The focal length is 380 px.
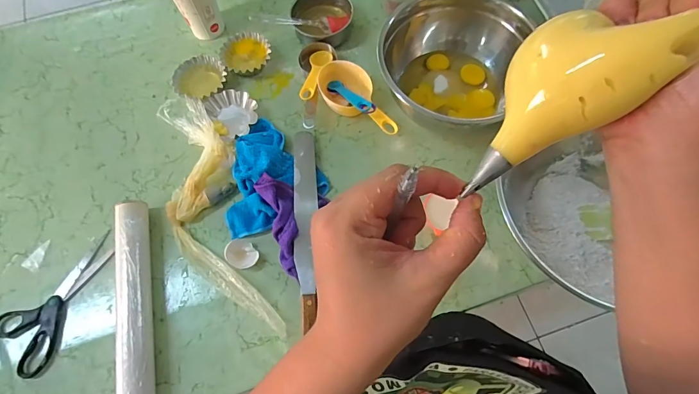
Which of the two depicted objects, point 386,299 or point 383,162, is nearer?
point 386,299

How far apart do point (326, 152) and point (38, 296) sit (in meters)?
0.48

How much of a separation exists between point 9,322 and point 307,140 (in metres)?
0.51

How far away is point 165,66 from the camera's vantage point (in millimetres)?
720

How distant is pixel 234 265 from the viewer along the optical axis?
0.56 meters

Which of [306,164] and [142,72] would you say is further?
[142,72]

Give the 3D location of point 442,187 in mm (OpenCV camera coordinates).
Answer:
(50, -5, 205)

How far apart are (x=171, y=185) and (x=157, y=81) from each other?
22.2 cm

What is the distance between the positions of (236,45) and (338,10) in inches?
8.08

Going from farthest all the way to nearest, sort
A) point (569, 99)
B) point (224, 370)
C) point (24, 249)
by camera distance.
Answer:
1. point (24, 249)
2. point (224, 370)
3. point (569, 99)

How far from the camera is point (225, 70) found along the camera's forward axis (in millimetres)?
673

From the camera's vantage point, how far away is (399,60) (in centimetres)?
61.1

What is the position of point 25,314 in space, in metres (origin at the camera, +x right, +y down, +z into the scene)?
(-0.469, 0.169, 0.544)

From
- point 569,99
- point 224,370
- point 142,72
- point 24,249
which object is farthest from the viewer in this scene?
point 142,72

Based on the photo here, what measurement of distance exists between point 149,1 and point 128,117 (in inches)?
11.52

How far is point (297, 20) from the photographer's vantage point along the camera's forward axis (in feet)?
2.29

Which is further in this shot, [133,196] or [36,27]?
[36,27]

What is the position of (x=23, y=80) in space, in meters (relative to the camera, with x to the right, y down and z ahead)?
(-0.614, -0.219, 0.709)

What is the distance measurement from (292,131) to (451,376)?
47.2 centimetres

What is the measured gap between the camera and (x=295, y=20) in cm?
69.6

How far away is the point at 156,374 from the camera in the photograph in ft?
1.69

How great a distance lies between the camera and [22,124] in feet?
2.21

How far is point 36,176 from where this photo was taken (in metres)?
0.64
